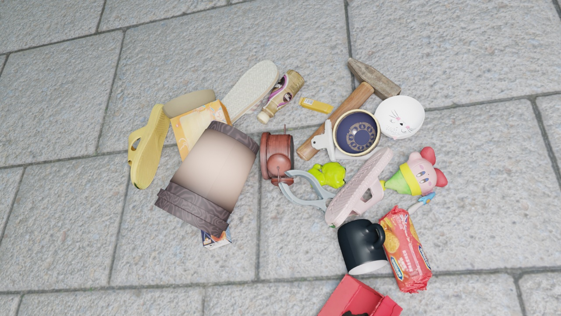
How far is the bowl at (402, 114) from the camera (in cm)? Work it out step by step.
Edges: (373, 114), (424, 114)
Actual size ≈ 12.5 cm
Size in the image = 424 − 373 = 51 px
Focal length ≈ 400 px
Depth = focal length × actual size ÷ size in the image = 400 × 12.5 ÷ 51 = 98.0 cm
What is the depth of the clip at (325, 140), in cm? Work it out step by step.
Edges: (327, 119), (332, 161)
Actual size ≈ 10.4 cm
Size in the image = √((332 − 327)² + (161 − 119)²) = 42 px
Depth = focal length × actual size ÷ size in the image = 400 × 10.4 ÷ 42 = 99.0 cm
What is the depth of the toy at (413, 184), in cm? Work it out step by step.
Edges: (384, 189), (431, 147)
Actual size ≈ 14.2 cm
Size in the image = √((431 − 384)² + (189 − 147)²) = 63 px
Depth = focal length × actual size ÷ size in the image = 400 × 14.2 ÷ 63 = 90.2 cm
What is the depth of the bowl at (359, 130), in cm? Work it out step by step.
Edges: (332, 132), (380, 132)
Actual size ≈ 11.4 cm
Size in the image = 380 − 332 = 48 px
Depth = focal length × actual size ÷ size in the image = 400 × 11.4 ÷ 48 = 95.0 cm
